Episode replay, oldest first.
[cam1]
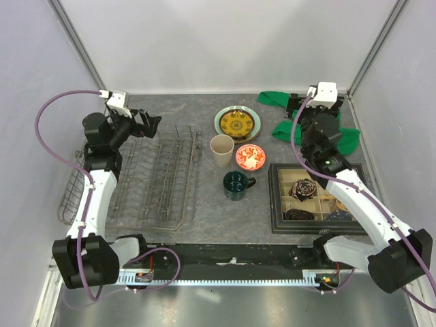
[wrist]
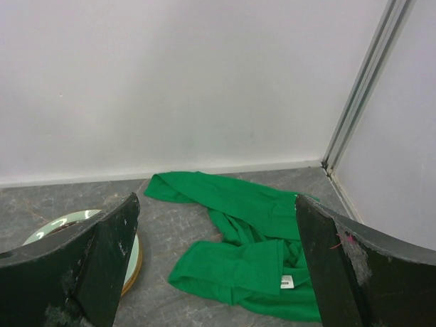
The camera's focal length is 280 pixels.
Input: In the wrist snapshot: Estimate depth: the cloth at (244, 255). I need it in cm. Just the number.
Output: 46.4
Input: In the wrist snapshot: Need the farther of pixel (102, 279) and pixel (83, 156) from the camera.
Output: pixel (83, 156)
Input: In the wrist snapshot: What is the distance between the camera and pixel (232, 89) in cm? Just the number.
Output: 54.9
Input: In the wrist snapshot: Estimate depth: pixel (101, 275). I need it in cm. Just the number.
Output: 10.3
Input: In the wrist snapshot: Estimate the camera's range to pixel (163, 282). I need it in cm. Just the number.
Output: 46.2
